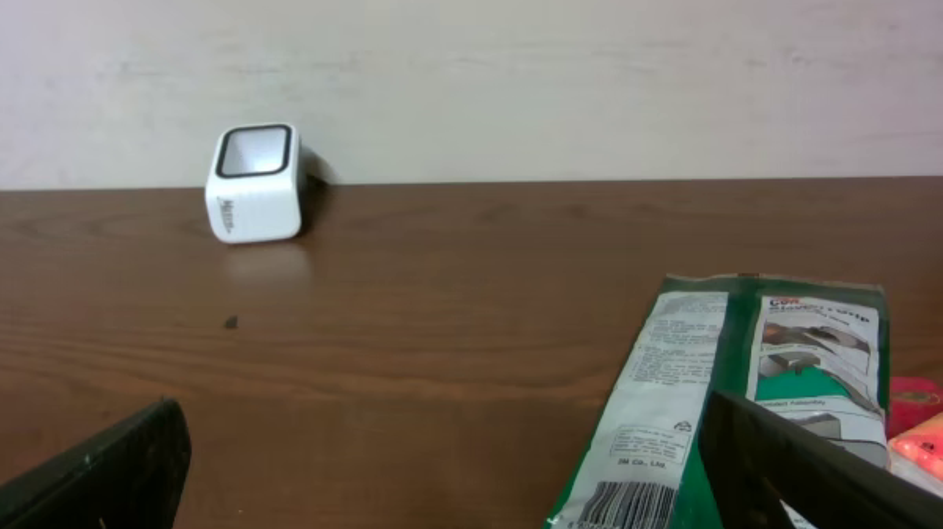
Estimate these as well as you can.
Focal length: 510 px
Identify whether the packet at (770, 338) is left or right of the gripper in the image. Relative to my fingers, the packet at (770, 338) is on my right.
Calculate the end-effector-frame translation, excluding approach, that aligns the gripper with the barcode. Aiming the tool tip at the barcode without moving forward requires 8.5cm right and 12.0cm down.
Would the hand remain short of the barcode following a 10cm forward move along its axis? (Y/N) N
